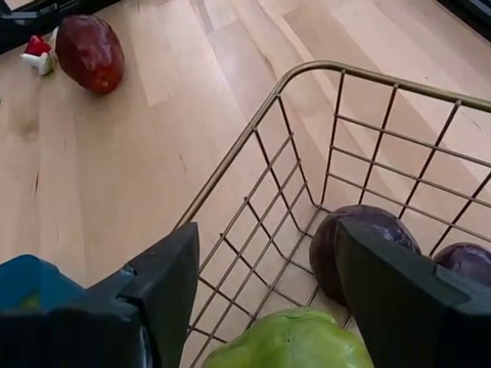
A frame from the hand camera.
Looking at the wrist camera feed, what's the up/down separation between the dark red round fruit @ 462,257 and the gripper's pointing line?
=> 2.0 inches down
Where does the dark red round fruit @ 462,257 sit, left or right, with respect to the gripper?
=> Right
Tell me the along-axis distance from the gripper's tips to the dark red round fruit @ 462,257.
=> Approx. 2.6 inches
